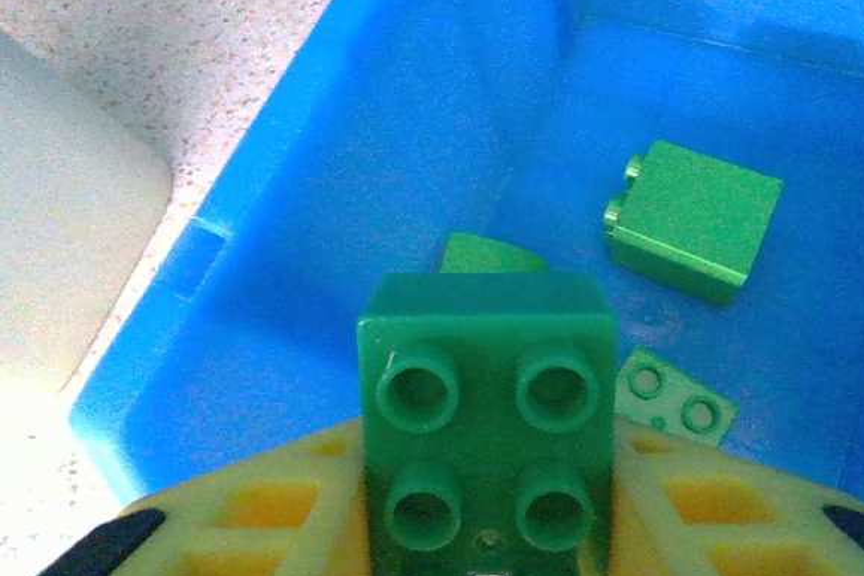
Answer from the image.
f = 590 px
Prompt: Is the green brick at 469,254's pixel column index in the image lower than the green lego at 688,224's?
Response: yes

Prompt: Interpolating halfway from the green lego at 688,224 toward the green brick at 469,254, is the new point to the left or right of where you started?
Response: left

